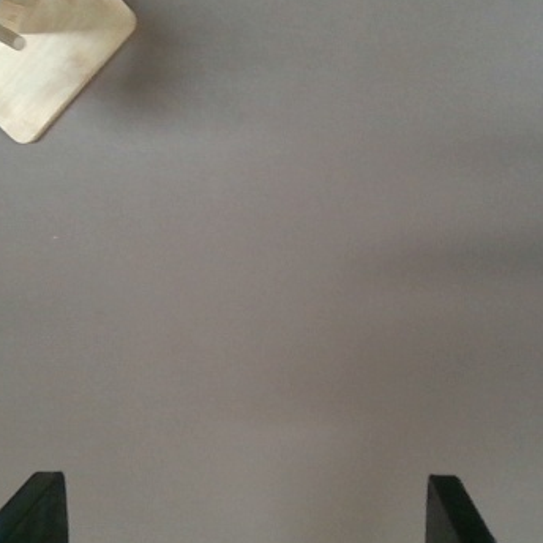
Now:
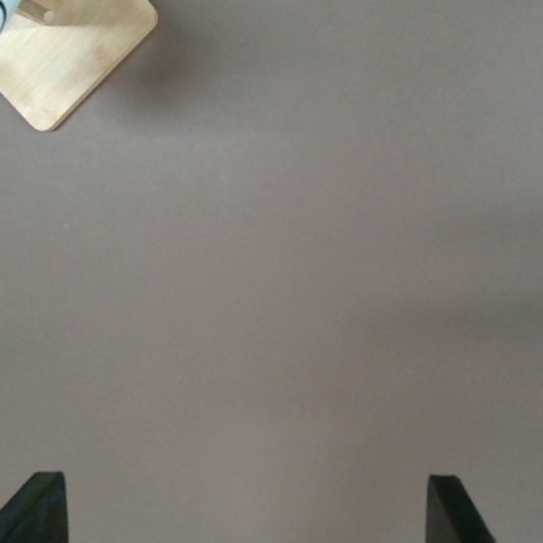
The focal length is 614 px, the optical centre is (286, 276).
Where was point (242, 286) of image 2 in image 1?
[236, 293]
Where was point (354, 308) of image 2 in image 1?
[350, 311]
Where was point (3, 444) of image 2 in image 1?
[6, 454]
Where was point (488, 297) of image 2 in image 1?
[486, 296]
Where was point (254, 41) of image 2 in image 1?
[238, 42]
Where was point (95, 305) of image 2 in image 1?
[89, 316]
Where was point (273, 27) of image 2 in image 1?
[258, 27]
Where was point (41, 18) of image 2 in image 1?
[12, 41]
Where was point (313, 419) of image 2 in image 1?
[313, 420]
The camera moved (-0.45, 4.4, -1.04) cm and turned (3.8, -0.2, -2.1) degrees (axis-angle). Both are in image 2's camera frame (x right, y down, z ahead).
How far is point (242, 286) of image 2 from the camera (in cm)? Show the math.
In image 1: (236, 293)
Lens distortion: small
Corrected for the turn = (236, 293) rotated by (-3.8, 0.2, 2.1) degrees = (237, 332)
Parallax in y = 332 − 286 = 46 px
Pixels from centre = 332 − 276 = 56 px
Depth = (focal length × move down − pixels from centre × move ahead) / parallax = (614 × 4.4 − 56 × (-1.04)) / 46 = (2701.6 − (-58.24)) / 46 = 2759.84 / 46 = 60.0 cm
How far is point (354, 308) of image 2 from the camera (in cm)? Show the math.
In image 1: (350, 311)
Lens distortion: small
Corrected for the turn = (350, 311) rotated by (-3.8, 0.2, 2.1) degrees = (350, 354)
Parallax in y = 354 − 308 = 46 px
Pixels from centre = 354 − 276 = 78 px
Depth = (focal length × move down − pixels from centre × move ahead) / parallax = (614 × 4.4 − 78 × (-1.04)) / 46 = (2701.6 − (-81.12)) / 46 = 2782.72 / 46 = 60.5 cm
